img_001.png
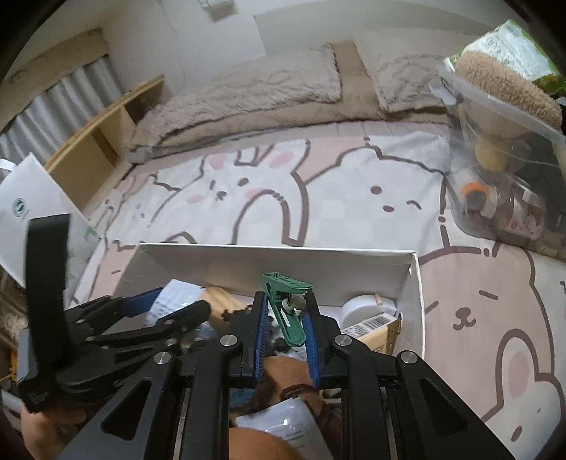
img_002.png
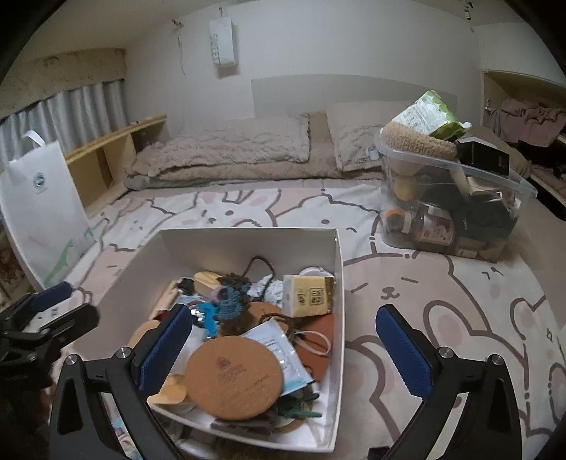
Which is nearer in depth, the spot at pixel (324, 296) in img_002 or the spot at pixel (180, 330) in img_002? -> the spot at pixel (180, 330) in img_002
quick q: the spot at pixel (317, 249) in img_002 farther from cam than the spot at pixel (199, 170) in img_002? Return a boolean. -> false
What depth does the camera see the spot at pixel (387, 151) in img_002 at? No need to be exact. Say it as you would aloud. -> twelve inches
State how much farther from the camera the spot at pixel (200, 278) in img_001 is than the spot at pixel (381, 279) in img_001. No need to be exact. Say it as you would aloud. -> four inches
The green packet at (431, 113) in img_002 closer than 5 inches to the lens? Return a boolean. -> false
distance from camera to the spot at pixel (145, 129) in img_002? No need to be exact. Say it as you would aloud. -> forty-one inches
